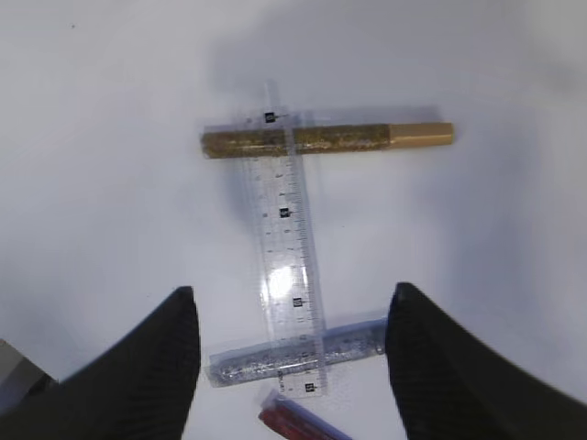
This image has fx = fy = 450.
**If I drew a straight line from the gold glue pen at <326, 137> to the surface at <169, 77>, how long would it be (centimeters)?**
9.2 centimeters

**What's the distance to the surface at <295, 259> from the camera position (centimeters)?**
25.0 centimeters

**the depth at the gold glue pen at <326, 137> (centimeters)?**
23.2 centimeters

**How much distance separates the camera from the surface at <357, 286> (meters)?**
0.256 meters

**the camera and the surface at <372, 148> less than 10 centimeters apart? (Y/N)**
N

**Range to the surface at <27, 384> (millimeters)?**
287 millimeters

